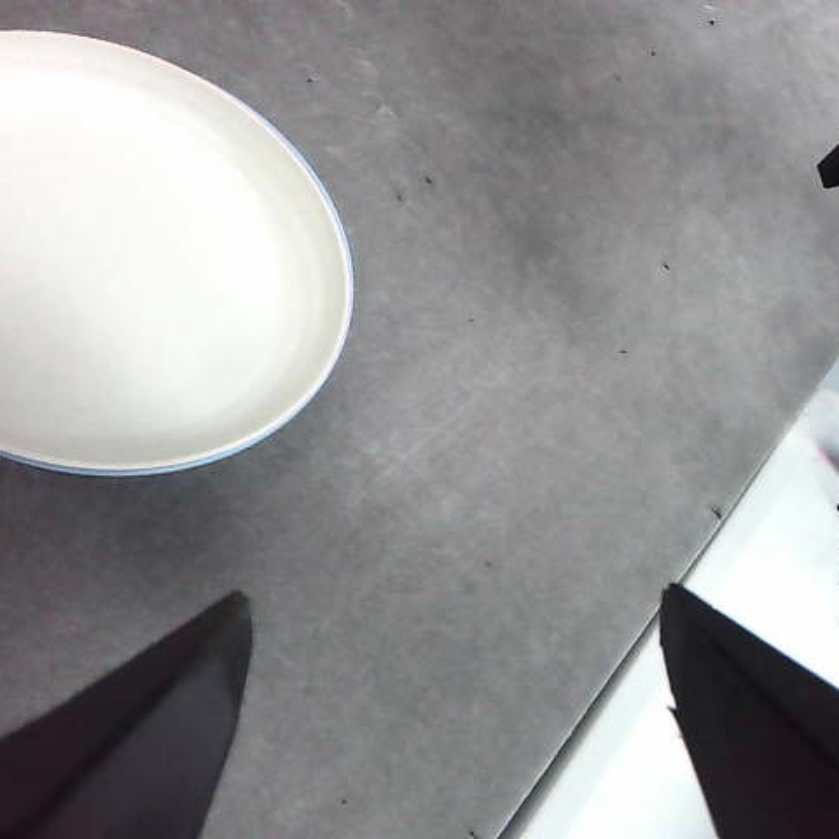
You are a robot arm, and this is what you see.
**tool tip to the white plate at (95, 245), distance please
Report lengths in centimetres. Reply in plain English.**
From the end effector fingertips to the white plate at (95, 245) it is 29.2 cm.

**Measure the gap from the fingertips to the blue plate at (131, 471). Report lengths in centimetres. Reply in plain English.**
The blue plate at (131, 471) lies roughly 20.5 cm from the fingertips.

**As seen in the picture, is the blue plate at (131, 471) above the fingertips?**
Yes.

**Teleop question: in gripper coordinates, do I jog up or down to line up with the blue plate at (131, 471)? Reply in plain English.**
For pointing at the blue plate at (131, 471), the required vertical shift in the gripper's own frame is down.

